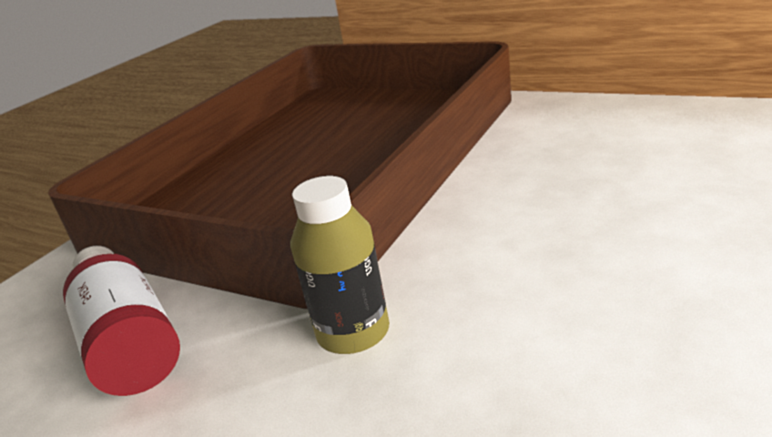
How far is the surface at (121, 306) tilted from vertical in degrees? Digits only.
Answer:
79
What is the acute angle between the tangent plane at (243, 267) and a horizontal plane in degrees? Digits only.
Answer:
90
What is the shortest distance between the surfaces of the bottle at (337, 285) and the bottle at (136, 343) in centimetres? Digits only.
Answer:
7.7
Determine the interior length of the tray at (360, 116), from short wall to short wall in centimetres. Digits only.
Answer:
37.9
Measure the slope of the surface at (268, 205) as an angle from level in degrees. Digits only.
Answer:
0
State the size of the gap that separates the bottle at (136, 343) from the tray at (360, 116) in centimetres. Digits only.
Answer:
1.6
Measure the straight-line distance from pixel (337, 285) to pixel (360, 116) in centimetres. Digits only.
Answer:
37.7
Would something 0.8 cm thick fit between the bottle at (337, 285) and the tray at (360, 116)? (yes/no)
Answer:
No
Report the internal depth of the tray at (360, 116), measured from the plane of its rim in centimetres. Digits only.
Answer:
5.3
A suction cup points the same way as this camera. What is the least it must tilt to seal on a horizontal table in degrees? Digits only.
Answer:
60
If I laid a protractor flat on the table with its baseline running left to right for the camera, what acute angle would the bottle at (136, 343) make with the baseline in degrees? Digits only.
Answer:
57
